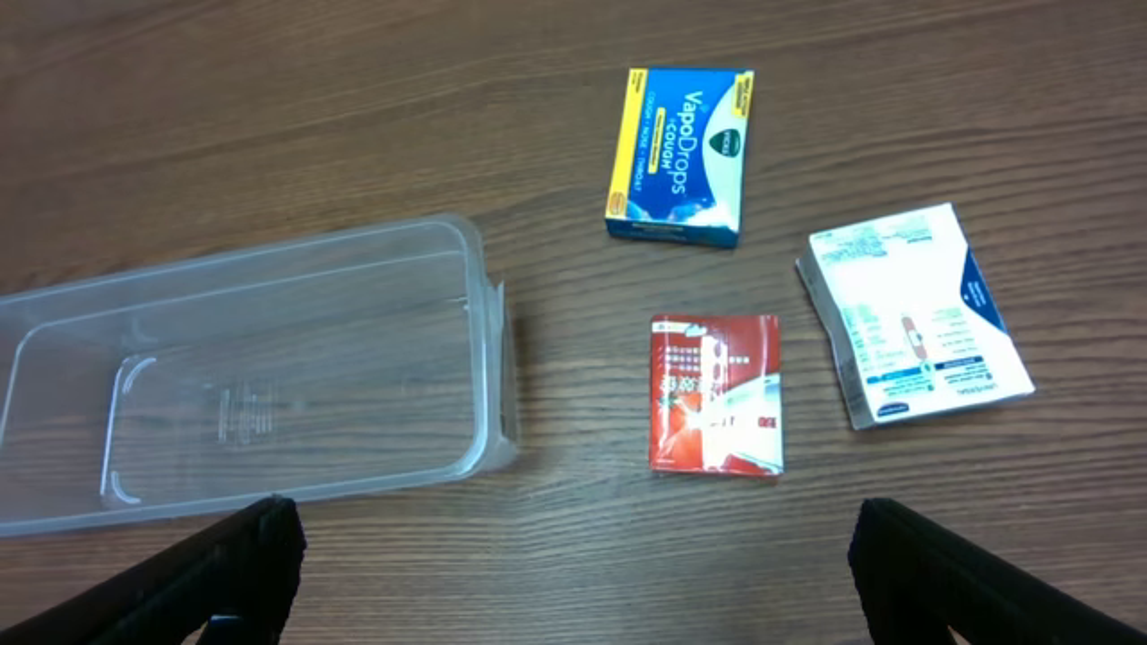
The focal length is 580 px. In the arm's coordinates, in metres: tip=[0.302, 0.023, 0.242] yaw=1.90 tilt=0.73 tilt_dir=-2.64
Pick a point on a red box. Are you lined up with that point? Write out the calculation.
Red box: pixel (719, 395)
Where the gripper would land, going straight down: (635, 503)
Error right in the picture: about 0.048 m
Error up in the picture: about 0.057 m
Picture right, in the arm's axes = (cos(yaw), sin(yaw)) = (cos(1.90), sin(1.90)) = (-0.323, 0.946)
Picture up, in the arm's axes = (-sin(yaw), cos(yaw)) = (-0.946, -0.323)
Move = error right * picture right + error up * picture up = 0.048 * (-0.323, 0.946) + 0.057 * (-0.946, -0.323) = (-0.069, 0.027) m
Target = tip + move = (0.302, 0.023) + (-0.069, 0.027) = (0.233, 0.050) m
Length of the move = sqrt((-0.069)^2 + 0.027^2) = 0.074 m
Lined up (within 0.02 m)? 0.074 >= 0.02, so no
